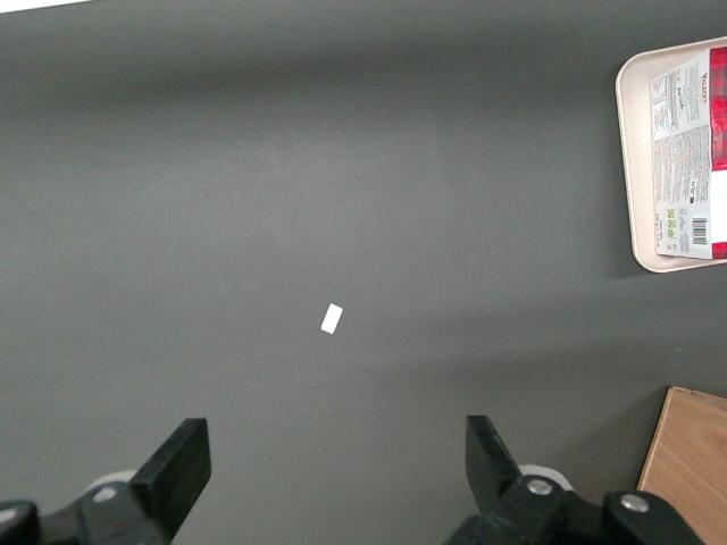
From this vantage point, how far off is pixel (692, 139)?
Approx. 0.456 m
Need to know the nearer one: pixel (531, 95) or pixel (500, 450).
Pixel (500, 450)
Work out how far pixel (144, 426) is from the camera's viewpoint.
Approx. 0.605 m
